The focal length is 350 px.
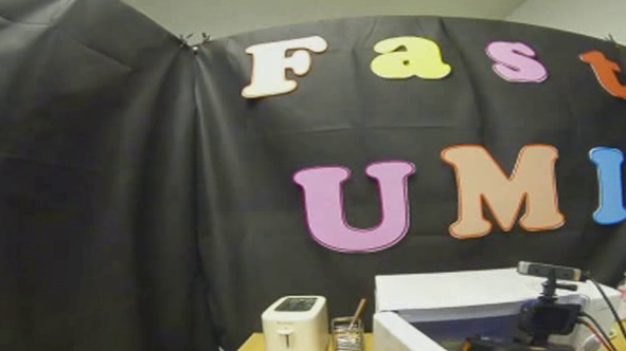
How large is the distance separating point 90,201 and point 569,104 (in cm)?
132.7

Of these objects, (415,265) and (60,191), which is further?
(415,265)

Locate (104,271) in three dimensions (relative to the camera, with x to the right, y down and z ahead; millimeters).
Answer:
(-477, 222, 633)

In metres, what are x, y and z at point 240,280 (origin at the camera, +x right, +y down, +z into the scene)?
(-0.206, 0.334, 0.898)

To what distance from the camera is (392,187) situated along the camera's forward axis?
34.61 inches

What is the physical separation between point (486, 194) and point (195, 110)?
899 mm

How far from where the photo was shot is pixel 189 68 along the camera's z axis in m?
1.049

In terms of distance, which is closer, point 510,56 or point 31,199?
point 31,199

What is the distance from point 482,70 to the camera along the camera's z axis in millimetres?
904

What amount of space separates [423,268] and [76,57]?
1074mm

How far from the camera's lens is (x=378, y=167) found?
893 mm

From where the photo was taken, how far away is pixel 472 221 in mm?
816

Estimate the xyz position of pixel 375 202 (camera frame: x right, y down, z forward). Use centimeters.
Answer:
(16.7, 7.8, 88.9)

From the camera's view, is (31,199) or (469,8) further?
(469,8)

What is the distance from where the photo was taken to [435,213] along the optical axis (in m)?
0.858

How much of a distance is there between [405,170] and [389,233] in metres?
0.194

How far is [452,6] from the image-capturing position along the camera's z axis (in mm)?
1101

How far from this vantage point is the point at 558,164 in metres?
0.779

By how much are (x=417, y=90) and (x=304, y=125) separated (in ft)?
1.133

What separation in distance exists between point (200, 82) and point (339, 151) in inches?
20.33

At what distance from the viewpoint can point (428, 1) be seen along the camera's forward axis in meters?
1.147
